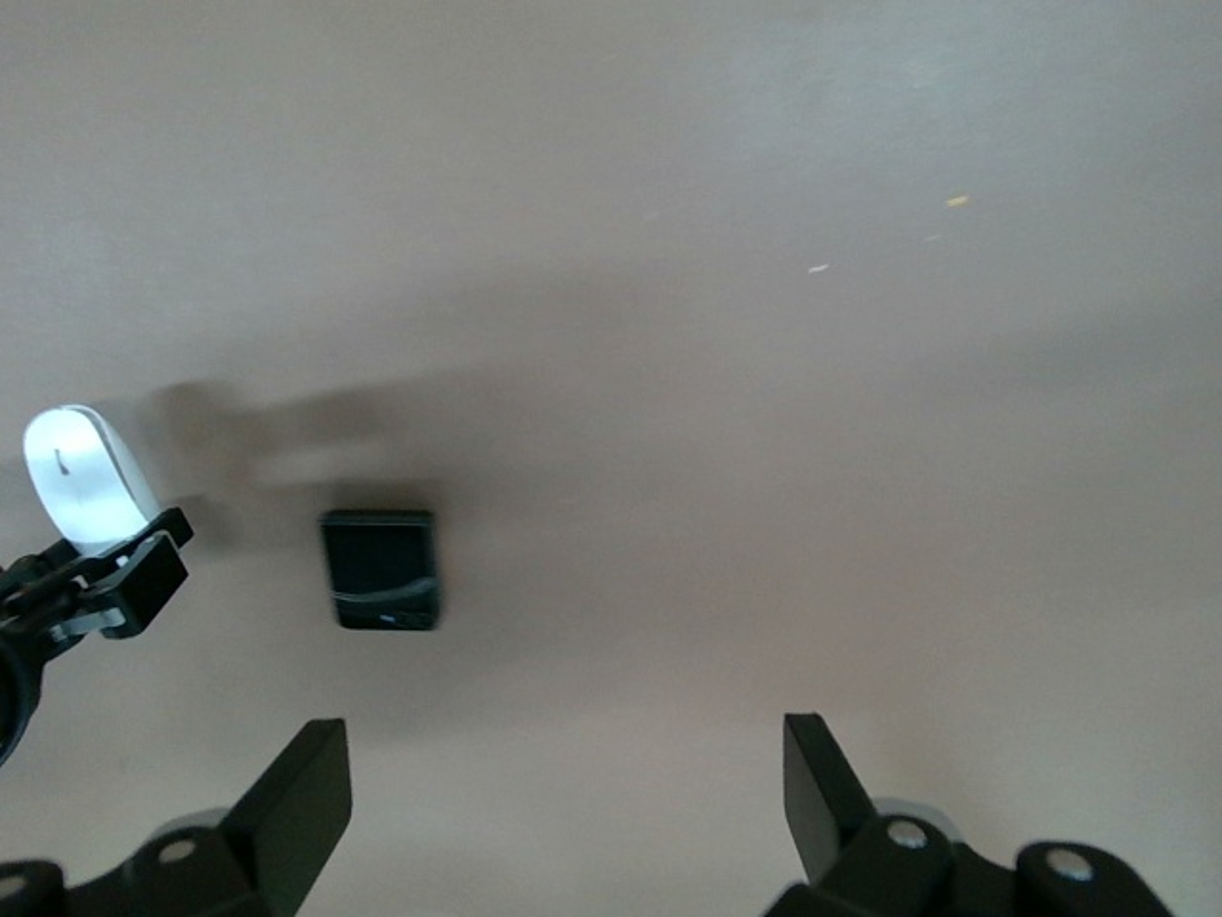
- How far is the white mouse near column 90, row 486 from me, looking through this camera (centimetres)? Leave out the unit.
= 40.9
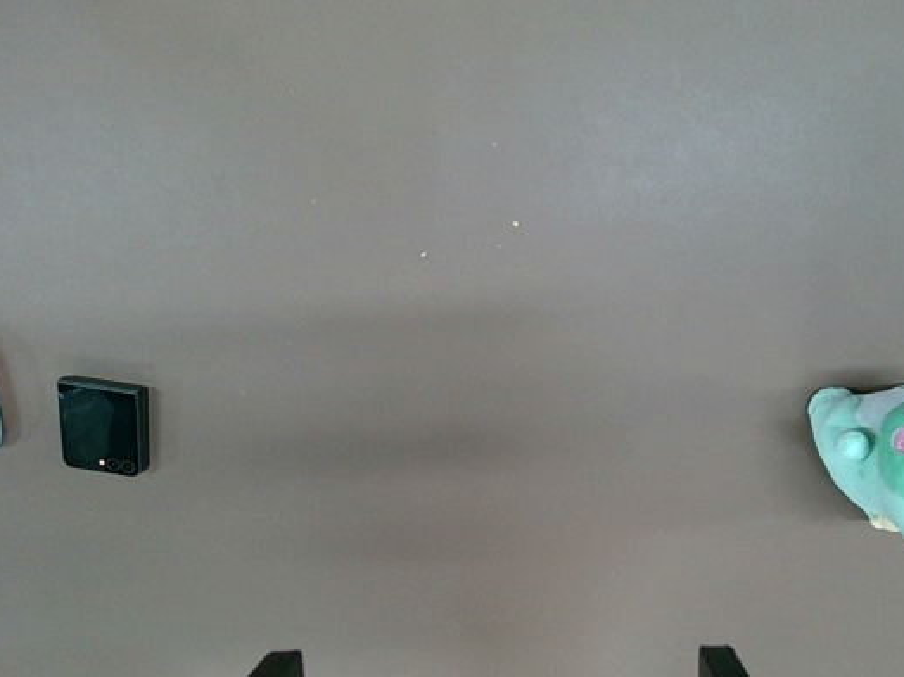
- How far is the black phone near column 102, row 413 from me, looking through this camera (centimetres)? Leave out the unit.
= 58.5
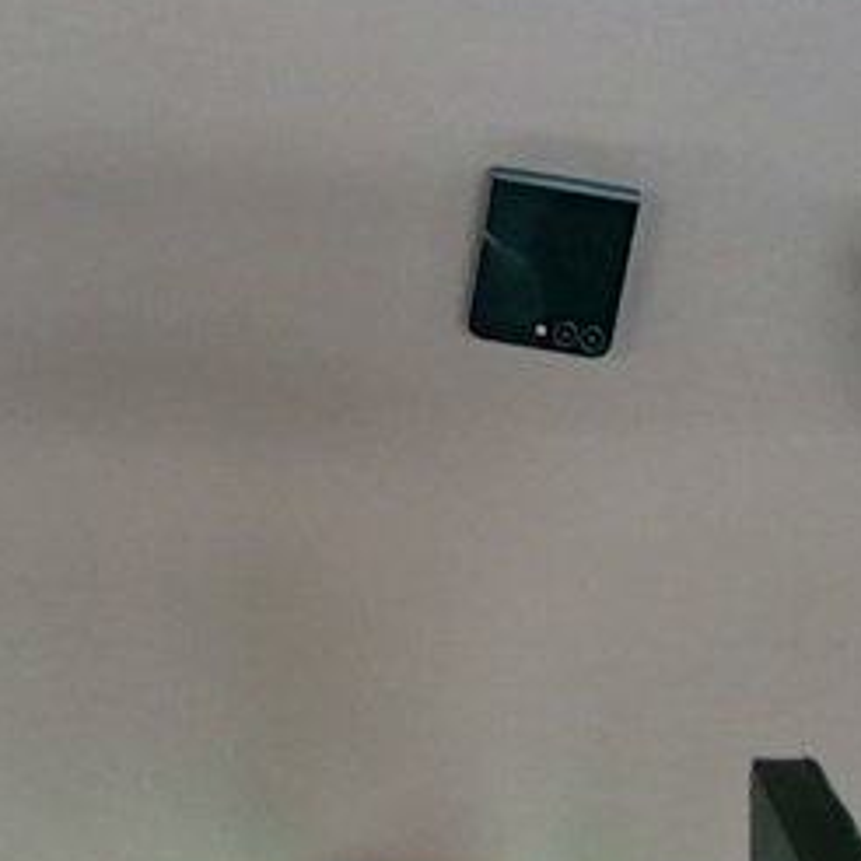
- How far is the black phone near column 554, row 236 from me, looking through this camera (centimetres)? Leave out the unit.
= 64.4
